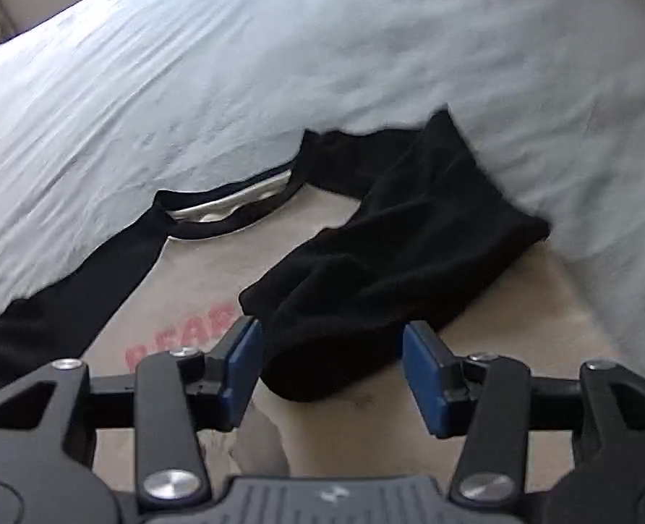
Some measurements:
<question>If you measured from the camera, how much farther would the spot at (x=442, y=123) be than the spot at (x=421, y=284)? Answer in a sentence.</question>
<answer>The spot at (x=442, y=123) is farther from the camera than the spot at (x=421, y=284) by 4.1in.</answer>
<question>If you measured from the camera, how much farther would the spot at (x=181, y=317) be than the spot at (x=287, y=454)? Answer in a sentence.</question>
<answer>The spot at (x=181, y=317) is farther from the camera than the spot at (x=287, y=454) by 3.7in.</answer>
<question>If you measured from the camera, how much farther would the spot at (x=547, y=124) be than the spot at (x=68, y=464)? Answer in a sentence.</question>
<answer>The spot at (x=547, y=124) is farther from the camera than the spot at (x=68, y=464) by 12.0in.</answer>
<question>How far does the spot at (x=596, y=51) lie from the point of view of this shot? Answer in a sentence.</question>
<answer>Relative to the camera, the spot at (x=596, y=51) sits at a depth of 15.5in.</answer>
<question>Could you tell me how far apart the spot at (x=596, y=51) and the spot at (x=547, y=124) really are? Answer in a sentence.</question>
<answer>The direct distance between the spot at (x=596, y=51) and the spot at (x=547, y=124) works out to 4.2in.</answer>
